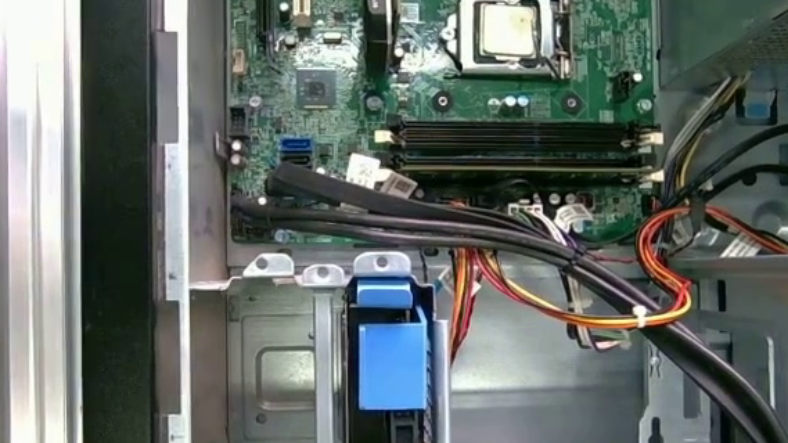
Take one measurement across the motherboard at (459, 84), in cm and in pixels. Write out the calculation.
Actual size ≈ 24.3 cm
Edge pixels: (229, 84), (652, 84)
Size in the image = 652 - 229 = 423 px
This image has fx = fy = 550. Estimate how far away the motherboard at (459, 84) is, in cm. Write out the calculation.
Distance from the camera = focal length · actual size / size in the image = 550 · 24.3 / 423 = 31.6 cm
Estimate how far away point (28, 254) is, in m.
0.313
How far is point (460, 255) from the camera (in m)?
0.252
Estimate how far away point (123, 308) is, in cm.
14.6
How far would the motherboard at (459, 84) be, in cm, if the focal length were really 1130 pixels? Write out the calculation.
Distance from the camera = focal length · actual size / size in the image = 1130 · 24.3 / 423 = 64.9 cm
